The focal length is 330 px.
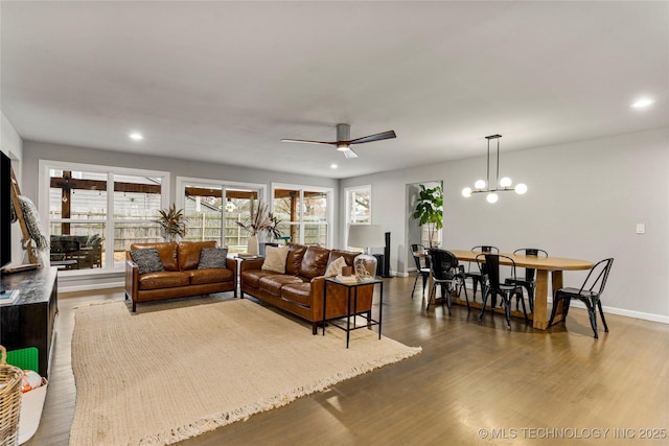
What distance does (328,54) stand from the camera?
257 cm

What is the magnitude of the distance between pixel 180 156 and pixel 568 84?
6.25m

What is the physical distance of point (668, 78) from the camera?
2.93m

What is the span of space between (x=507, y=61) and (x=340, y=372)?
286cm

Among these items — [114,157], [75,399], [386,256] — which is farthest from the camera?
[386,256]

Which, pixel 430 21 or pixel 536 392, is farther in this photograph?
pixel 536 392

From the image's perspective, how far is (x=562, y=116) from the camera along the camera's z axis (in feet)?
12.9

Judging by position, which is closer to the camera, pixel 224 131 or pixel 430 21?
pixel 430 21

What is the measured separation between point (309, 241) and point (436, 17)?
7.48 metres

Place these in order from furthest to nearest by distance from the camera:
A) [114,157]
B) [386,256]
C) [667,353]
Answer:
1. [386,256]
2. [114,157]
3. [667,353]

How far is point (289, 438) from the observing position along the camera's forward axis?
1.97 meters

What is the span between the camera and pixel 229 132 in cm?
480

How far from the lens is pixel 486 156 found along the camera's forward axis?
621 centimetres

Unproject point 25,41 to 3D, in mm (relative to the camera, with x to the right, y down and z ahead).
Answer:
(-2235, -1316, 2418)

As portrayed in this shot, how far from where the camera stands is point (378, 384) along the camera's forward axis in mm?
2627

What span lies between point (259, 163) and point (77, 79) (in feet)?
13.9

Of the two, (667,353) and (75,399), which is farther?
(667,353)

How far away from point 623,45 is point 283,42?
2.43 meters

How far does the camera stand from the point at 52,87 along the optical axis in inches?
128

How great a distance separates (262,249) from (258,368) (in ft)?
15.5

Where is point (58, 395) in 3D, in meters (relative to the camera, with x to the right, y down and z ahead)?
(-2.01, 1.26, 2.43)

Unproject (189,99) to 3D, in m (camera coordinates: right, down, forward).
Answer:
(-1.54, -1.31, 3.56)

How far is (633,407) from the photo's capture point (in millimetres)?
2344
